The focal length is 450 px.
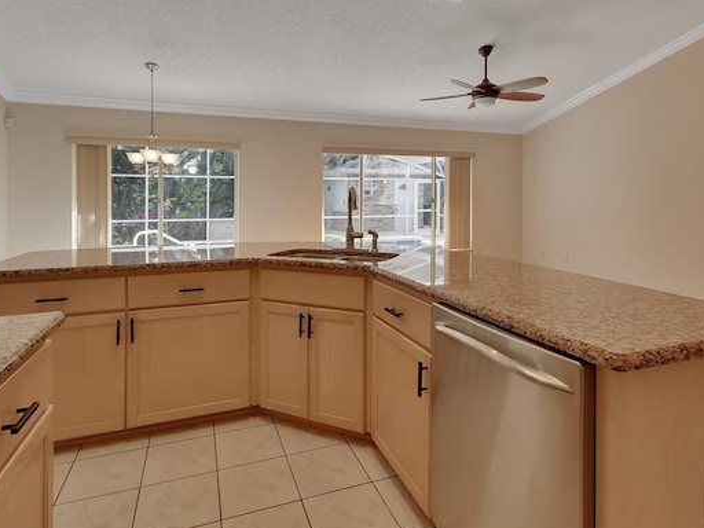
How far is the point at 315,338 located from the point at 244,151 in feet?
13.3

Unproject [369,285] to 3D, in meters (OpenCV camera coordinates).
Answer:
(0.08, 0.10, 2.06)

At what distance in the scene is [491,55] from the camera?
404 cm

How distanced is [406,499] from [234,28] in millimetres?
3389

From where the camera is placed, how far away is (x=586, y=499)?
866mm

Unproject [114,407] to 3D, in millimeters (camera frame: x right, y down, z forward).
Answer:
(-1102, 669, 2102)

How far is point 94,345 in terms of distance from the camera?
204cm

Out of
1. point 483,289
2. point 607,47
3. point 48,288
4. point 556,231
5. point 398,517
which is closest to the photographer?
point 483,289

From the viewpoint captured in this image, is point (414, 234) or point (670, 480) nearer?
point (670, 480)

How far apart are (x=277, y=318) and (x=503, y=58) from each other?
3.31 m

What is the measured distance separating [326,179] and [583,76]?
10.5 feet

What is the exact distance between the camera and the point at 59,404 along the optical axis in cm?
202

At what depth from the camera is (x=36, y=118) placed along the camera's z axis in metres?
4.95

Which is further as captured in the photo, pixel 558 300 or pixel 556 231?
pixel 556 231

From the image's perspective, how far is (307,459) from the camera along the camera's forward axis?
2011mm

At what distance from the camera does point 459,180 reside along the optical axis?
257 inches

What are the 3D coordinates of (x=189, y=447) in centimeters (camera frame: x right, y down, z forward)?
(-77, 87, 213)

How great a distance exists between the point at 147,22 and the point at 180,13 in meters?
0.31

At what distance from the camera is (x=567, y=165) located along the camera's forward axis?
5642 millimetres

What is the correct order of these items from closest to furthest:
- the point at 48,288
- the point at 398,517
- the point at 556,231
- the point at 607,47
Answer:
the point at 398,517 → the point at 48,288 → the point at 607,47 → the point at 556,231

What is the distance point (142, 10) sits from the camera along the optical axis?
317 centimetres

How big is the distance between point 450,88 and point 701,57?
219 cm
